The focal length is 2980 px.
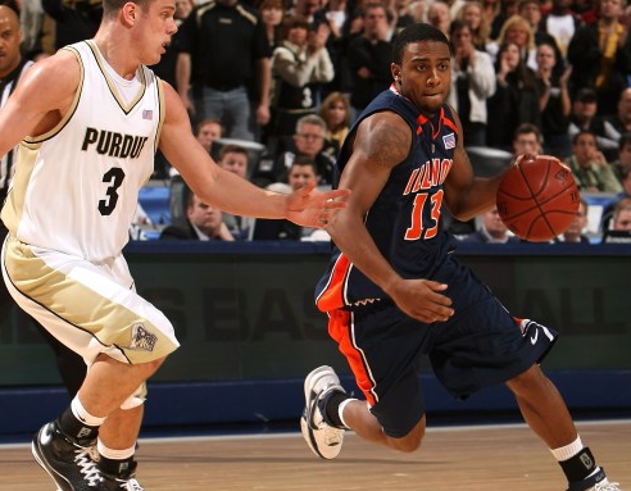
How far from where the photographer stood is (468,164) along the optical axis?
482 inches

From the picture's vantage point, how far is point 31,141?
34.7 feet

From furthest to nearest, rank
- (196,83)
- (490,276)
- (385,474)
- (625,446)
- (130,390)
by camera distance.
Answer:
1. (196,83)
2. (490,276)
3. (625,446)
4. (385,474)
5. (130,390)

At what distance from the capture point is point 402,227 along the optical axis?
1150 cm

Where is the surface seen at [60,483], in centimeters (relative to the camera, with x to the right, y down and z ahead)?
(-93, 87, 1090)

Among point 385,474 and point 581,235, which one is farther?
point 581,235

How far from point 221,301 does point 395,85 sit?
7760 millimetres

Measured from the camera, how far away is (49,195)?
34.6 feet

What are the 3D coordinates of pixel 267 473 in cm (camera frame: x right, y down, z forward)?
(-24, 113, 1480)

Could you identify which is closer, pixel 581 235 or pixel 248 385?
pixel 248 385

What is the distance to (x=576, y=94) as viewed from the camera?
30.8 meters

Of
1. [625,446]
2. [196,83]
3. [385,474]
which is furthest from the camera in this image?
[196,83]

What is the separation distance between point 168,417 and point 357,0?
10960 millimetres

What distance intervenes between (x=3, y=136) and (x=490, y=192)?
2.65m

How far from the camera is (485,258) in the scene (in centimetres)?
2064

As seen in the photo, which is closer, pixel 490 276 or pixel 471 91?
pixel 490 276

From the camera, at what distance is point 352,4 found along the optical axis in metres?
29.7

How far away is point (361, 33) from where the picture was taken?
1087 inches

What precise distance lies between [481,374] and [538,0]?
70.5 ft

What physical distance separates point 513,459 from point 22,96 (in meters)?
6.18

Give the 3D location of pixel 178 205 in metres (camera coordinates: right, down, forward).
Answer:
(-1.04, -0.30, 22.65)

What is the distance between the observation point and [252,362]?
19.6m

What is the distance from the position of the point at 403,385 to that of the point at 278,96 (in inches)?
605
